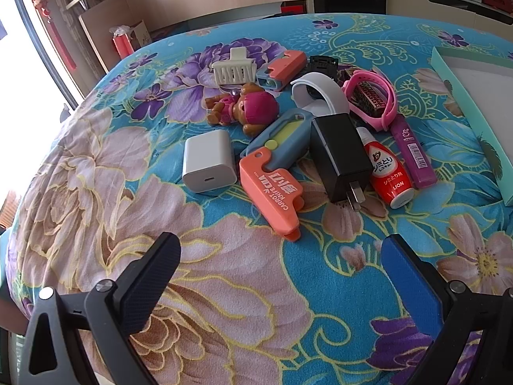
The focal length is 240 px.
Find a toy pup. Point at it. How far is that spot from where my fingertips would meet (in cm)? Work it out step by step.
Where the fingertips would meet: at (278, 226), depth ≈ 13.1 cm
Toy pup: at (253, 106), depth ≈ 20.6 cm
Ahead = object depth - fingertip depth = 20.6 - 13.1 = 7.5 cm
Right of the fingertips ≈ -2.2 cm
Down from the fingertips ≈ -8.4 cm
Total distance = sqrt(ahead^2 + right^2 + down^2) = sqrt(7.5^2 + (-2.2)^2 + (-8.4)^2) = 11.5 cm
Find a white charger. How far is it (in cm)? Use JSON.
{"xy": [207, 158], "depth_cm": 18.2}
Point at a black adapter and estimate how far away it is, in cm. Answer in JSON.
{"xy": [338, 154], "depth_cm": 15.3}
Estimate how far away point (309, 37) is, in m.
0.344
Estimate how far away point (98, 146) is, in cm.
25.3
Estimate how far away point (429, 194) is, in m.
0.161
